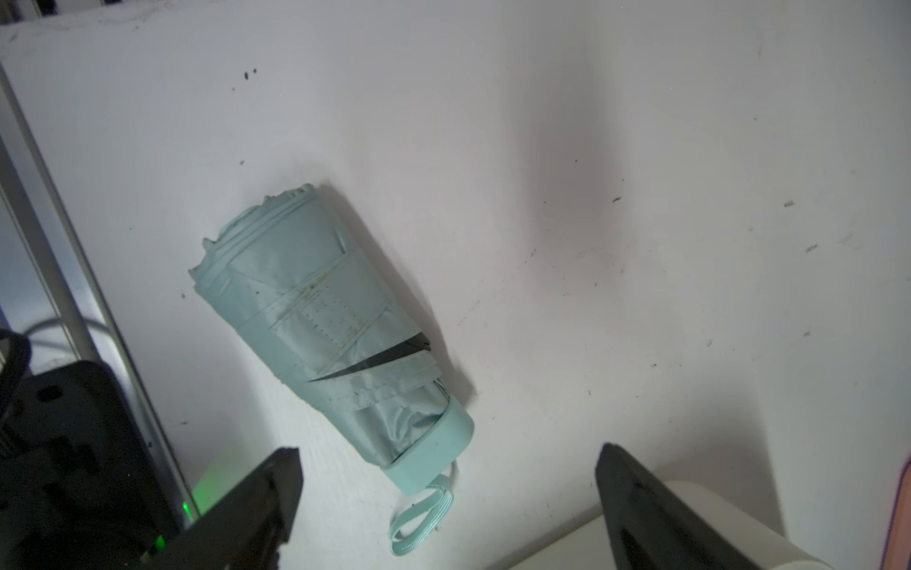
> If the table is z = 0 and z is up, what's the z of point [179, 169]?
0.0 cm.
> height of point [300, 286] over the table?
3.7 cm.
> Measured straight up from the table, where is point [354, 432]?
2.8 cm.
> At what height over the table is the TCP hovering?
10.2 cm.
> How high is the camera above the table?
19.1 cm.
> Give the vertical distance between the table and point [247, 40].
0.0 cm.
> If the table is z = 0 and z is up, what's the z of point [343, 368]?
3.6 cm.
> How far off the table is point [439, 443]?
2.9 cm.
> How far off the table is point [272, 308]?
3.9 cm.
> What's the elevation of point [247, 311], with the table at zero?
3.7 cm.
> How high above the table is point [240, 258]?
3.8 cm.
